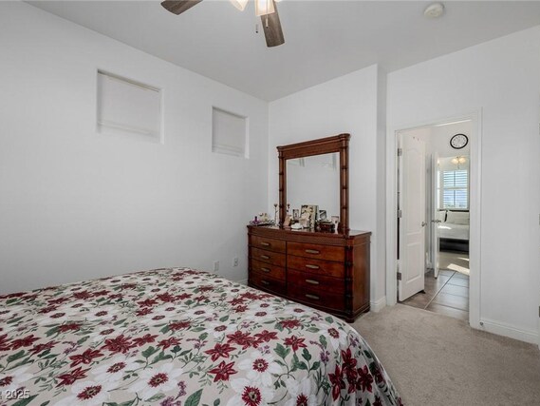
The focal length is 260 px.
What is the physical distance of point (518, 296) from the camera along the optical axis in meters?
2.18

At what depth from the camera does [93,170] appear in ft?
7.76

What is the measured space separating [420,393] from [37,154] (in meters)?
3.23

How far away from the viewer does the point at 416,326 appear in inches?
96.6

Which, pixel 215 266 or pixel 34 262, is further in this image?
pixel 215 266

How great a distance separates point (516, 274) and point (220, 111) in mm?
3576

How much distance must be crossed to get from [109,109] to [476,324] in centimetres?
404

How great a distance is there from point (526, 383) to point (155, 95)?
3939 millimetres

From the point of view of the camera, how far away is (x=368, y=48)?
251 centimetres

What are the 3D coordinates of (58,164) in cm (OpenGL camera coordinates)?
(-172, 32, -219)

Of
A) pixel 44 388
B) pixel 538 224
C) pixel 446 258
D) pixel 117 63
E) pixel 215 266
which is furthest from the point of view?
pixel 446 258

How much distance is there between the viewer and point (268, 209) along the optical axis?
12.9ft

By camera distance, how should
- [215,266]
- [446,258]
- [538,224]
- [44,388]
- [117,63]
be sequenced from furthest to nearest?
[446,258]
[215,266]
[117,63]
[538,224]
[44,388]

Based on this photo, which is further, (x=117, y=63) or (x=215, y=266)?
(x=215, y=266)

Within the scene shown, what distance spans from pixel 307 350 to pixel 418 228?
3.16 m

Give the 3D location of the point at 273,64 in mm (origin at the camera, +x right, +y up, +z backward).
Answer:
(47, 1528, -2860)

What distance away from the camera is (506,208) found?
88.0 inches

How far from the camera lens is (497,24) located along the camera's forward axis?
2.09 metres

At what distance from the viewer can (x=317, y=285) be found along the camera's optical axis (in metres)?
2.75

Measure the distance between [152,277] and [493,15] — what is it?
129 inches

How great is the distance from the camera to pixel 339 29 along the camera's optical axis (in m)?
2.26

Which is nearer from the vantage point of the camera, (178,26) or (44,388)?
(44,388)

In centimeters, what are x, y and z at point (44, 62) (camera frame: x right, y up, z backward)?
(-179, 112, -214)
